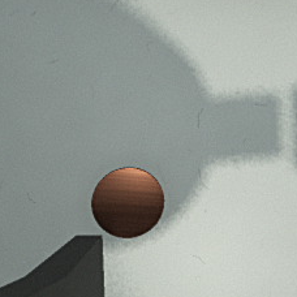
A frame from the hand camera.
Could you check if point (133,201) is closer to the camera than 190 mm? Yep.
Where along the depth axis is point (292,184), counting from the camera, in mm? 146
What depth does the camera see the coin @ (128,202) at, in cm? 14.4
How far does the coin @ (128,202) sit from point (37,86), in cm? 5.0
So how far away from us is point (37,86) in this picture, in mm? 145
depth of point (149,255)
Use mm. 147
